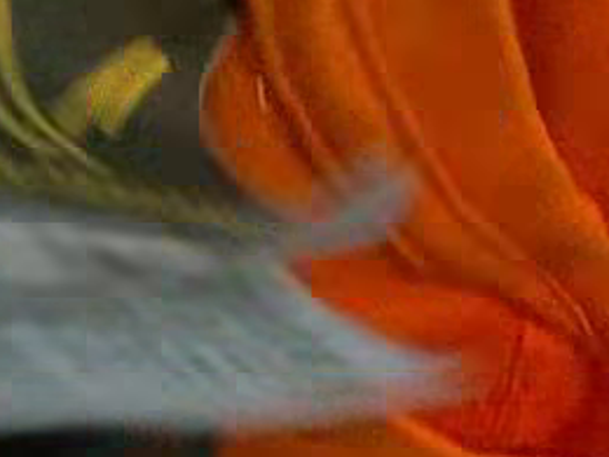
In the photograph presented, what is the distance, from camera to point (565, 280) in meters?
0.091

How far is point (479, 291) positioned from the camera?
0.091m

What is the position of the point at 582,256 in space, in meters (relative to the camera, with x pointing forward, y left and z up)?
(0.090, -0.027, -0.003)

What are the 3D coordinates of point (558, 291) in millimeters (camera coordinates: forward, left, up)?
(91, -25, -6)

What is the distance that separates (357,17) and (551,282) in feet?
0.102

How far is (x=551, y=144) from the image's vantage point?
0.091 m

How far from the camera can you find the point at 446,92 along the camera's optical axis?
0.087m

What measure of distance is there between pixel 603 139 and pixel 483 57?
0.64 inches

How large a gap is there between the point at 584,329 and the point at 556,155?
0.059 ft

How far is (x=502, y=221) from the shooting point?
0.294ft

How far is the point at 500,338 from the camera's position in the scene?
0.094 m

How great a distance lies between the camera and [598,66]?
0.302 ft

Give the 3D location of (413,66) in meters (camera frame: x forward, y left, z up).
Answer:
(0.087, -0.010, 0.014)

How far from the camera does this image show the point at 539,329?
9.4 centimetres

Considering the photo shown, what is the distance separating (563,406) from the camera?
9.6 cm
